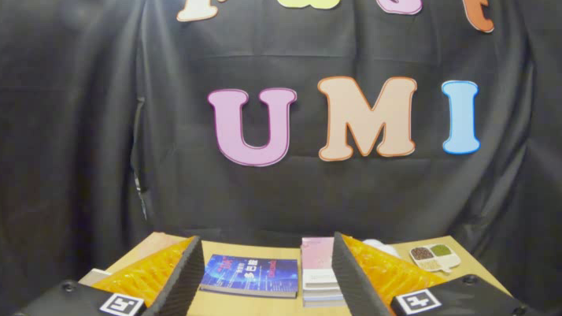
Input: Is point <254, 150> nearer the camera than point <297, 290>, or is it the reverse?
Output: The nearer one is point <297, 290>.
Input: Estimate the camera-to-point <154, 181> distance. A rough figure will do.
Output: 89 cm.
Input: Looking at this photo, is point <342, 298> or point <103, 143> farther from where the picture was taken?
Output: Point <103, 143> is the more distant one.
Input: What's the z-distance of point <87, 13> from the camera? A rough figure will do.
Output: Somewhere near 54 cm.
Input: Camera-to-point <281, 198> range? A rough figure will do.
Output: 89 cm or so.
